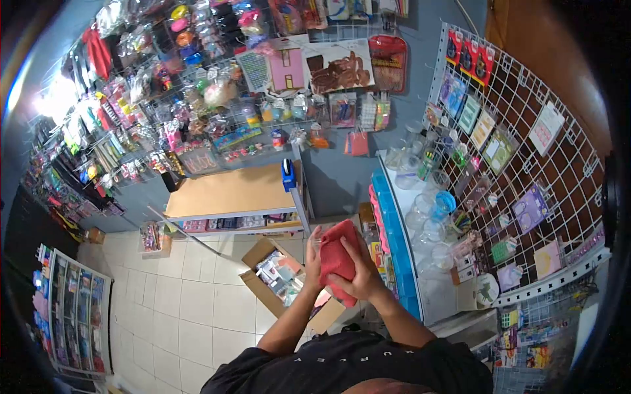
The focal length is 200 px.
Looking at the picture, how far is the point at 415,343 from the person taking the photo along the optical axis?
32.2 cm

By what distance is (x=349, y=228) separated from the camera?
433mm

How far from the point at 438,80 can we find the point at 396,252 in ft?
2.70

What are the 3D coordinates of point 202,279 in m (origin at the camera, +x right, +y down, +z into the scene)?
(-0.942, 0.700, 1.515)

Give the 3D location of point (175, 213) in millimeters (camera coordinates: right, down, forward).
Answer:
(-821, 82, 1044)

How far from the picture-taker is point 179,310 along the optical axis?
136.8cm

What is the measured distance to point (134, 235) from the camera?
163.5cm

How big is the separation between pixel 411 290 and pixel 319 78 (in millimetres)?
943

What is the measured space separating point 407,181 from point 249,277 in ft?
2.94

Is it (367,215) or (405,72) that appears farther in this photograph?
(367,215)

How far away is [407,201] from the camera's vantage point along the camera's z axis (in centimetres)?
85.6

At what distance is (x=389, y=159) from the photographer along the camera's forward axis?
944mm

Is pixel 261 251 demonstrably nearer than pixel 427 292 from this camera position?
No

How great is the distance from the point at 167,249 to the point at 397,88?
2.24 metres

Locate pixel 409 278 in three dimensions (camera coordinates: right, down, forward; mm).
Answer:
(430, 334, 745)

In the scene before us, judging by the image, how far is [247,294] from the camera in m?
1.45

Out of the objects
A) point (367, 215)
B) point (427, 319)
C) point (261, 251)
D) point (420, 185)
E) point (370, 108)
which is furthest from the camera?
point (367, 215)

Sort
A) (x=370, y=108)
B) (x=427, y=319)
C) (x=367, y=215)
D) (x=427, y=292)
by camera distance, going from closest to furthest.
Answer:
(x=427, y=319)
(x=427, y=292)
(x=370, y=108)
(x=367, y=215)

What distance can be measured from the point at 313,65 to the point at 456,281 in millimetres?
1007

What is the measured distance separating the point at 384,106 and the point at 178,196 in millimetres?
1245

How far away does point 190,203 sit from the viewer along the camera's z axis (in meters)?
1.11

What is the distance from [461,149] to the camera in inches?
24.44

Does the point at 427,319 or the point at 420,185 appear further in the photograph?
the point at 420,185
